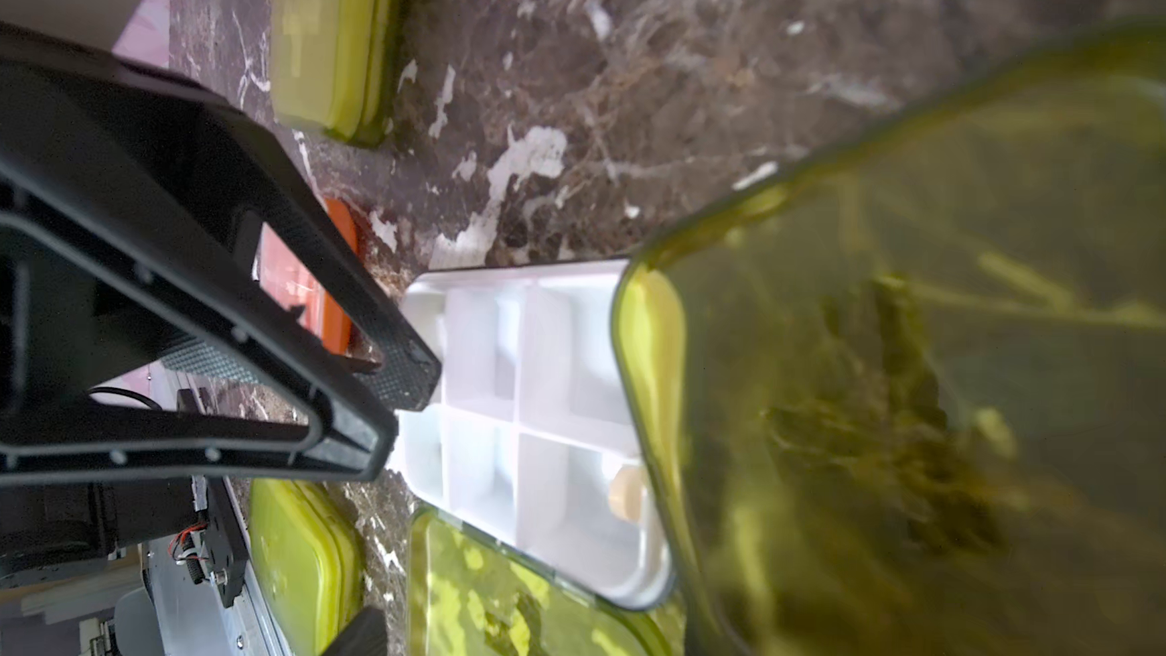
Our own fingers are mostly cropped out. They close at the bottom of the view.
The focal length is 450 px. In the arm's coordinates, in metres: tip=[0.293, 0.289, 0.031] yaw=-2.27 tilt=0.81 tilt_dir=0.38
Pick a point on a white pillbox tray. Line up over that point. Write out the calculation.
White pillbox tray: at (517, 449)
Where the gripper would land: (602, 581)
Gap right in the image ≈ -0.010 m
Gap up in the image ≈ 0.034 m
Image right, in the arm's axes = (cos(yaw), sin(yaw)) = (cos(-2.27), sin(-2.27)) = (-0.644, -0.765)
Image up, in the arm's axes = (-sin(yaw), cos(yaw)) = (0.765, -0.644)
Move = gap right × image right + gap up × image up = -0.010 × (-0.644, -0.765) + 0.034 × (0.765, -0.644) = (0.032, -0.014) m
New position = tip + move = (0.293, 0.289) + (0.032, -0.014) = (0.325, 0.275) m
Distance to move = √(0.032² + (-0.014)²) = 0.035 m
Lined up to begin with (within 0.02 m)? 0.035 ≥ 0.02, so no
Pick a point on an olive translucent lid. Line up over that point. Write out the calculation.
Olive translucent lid: at (896, 340)
Where the gripper would land: (602, 581)
Gap right in the image ≈ 0.053 m
Gap up in the image ≈ 0.058 m
Image right, in the arm's axes = (cos(yaw), sin(yaw)) = (cos(-2.27), sin(-2.27)) = (-0.644, -0.765)
Image up, in the arm's axes = (-sin(yaw), cos(yaw)) = (0.765, -0.644)
Move = gap right × image right + gap up × image up = 0.053 × (-0.644, -0.765) + 0.058 × (0.765, -0.644) = (0.010, -0.078) m
New position = tip + move = (0.293, 0.289) + (0.010, -0.078) = (0.303, 0.211) m
Distance to move = √(0.010² + (-0.078)²) = 0.079 m
Lined up to begin with (within 0.02 m)? 0.079 ≥ 0.02, so no
